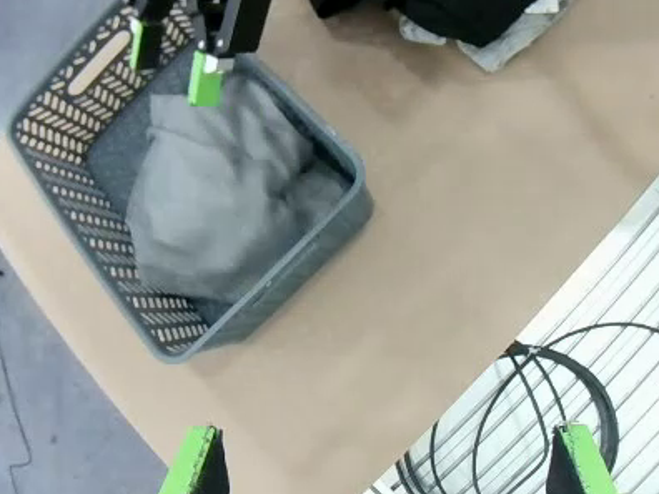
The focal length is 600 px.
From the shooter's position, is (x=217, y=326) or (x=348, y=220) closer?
(x=217, y=326)

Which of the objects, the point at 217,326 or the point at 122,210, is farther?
the point at 122,210

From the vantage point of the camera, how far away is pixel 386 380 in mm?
541

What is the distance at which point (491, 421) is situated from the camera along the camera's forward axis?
65.1cm

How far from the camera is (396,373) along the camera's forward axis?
539 millimetres

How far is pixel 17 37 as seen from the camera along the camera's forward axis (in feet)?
5.900

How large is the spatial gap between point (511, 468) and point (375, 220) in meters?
0.332

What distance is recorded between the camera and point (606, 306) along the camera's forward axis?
0.635 meters

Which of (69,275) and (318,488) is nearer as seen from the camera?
(318,488)

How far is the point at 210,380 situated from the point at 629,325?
463 millimetres

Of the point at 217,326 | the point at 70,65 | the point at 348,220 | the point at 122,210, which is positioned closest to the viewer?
the point at 217,326

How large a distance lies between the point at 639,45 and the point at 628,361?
13.77 inches

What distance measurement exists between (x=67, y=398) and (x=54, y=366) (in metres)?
0.101

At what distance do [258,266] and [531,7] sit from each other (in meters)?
0.346

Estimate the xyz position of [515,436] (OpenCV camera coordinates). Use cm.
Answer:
(20.9, 21.7, 64.2)

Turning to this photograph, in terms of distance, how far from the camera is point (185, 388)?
584mm

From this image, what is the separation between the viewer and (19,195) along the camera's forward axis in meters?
0.658

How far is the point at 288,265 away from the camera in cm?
46.2

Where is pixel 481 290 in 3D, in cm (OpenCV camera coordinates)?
(13.7, 3.9, 53.1)

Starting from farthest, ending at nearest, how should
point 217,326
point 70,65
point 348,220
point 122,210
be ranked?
point 122,210
point 70,65
point 348,220
point 217,326

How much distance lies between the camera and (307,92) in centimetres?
59.1

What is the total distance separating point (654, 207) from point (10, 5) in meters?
2.104

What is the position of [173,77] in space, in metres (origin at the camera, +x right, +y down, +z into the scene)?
(-0.170, -0.182, 0.622)
